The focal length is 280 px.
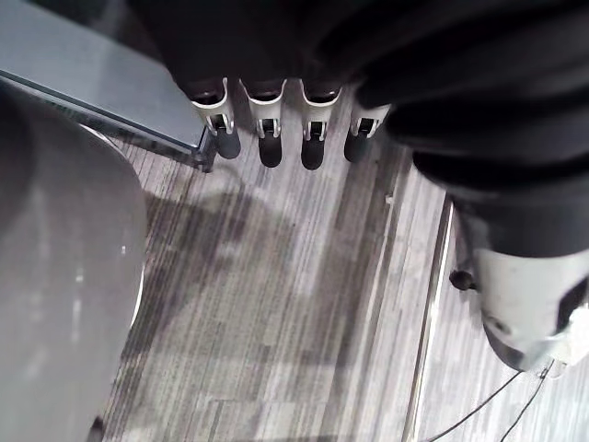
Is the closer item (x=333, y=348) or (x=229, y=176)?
(x=229, y=176)

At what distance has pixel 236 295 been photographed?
0.601 m

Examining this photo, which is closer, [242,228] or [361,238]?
[242,228]

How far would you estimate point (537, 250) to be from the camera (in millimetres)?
83

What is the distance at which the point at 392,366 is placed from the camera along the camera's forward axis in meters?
0.796

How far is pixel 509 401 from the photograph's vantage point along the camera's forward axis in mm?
1089

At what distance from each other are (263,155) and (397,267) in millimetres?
727

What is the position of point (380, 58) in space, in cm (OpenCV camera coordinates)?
(1.7, -3.7, 6.1)

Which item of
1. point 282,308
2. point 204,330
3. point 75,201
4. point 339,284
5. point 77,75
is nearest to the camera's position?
point 75,201

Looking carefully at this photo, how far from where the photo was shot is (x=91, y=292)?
14.2cm

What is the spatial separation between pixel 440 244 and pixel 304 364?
0.438 metres

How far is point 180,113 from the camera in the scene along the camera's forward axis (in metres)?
0.414

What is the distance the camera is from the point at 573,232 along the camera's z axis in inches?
2.94

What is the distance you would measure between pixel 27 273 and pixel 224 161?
1.675 feet

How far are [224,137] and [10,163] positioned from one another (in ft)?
0.271

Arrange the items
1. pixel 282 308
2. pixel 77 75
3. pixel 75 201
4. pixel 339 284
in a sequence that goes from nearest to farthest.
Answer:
pixel 75 201, pixel 77 75, pixel 282 308, pixel 339 284

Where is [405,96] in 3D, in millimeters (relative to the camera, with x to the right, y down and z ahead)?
(23, -31, 65)

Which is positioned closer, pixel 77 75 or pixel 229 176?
pixel 77 75

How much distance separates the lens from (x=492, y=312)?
11.2 centimetres

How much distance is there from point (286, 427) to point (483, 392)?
782 mm

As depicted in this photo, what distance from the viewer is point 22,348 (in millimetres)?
107

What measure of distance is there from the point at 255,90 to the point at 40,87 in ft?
1.304

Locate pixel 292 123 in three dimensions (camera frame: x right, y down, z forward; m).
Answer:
(-0.027, -0.248, 0.660)
